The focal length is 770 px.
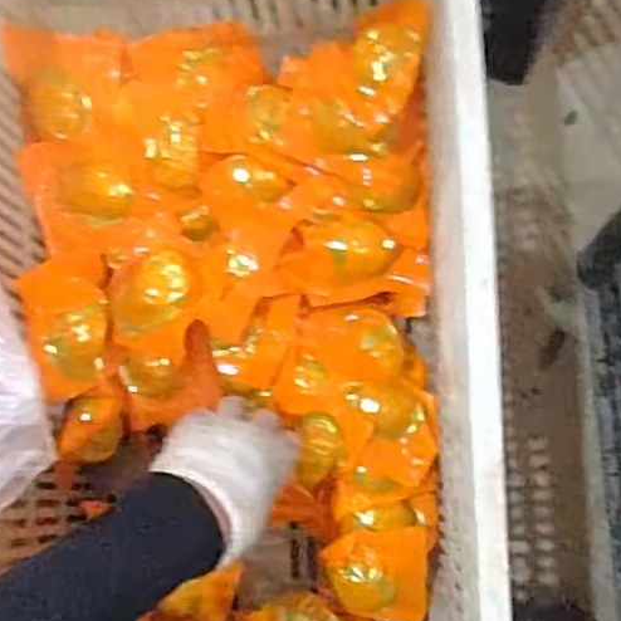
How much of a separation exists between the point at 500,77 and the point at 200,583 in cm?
48.2

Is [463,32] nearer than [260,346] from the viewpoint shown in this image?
Yes

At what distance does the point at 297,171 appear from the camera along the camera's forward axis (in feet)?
1.906

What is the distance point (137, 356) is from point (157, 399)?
3.5 centimetres

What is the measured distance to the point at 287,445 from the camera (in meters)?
0.517

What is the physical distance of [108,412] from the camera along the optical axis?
58.6 cm

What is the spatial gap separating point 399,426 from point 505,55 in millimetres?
324

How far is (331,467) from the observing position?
57.6cm

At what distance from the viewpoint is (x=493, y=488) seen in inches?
14.08

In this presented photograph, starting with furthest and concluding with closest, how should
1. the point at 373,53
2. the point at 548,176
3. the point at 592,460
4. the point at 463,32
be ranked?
1. the point at 548,176
2. the point at 592,460
3. the point at 373,53
4. the point at 463,32

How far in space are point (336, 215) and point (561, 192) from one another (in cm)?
20.5

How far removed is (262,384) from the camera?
23.44 inches

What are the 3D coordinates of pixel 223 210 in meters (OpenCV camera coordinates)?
(-0.063, -0.068, 0.584)

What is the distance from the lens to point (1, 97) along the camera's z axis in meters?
0.559

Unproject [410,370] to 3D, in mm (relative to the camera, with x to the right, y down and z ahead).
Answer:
(77, 48, 594)

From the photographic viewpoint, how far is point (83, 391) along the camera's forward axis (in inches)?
22.85

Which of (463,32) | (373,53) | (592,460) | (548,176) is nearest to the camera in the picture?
(463,32)

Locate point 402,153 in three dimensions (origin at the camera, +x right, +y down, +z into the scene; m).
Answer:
(0.065, -0.105, 0.569)

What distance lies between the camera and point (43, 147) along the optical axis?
0.573 metres

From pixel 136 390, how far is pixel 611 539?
38.9 centimetres

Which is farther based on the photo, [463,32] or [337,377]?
[337,377]

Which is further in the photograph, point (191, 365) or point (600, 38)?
point (600, 38)

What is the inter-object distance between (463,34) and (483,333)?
0.153m
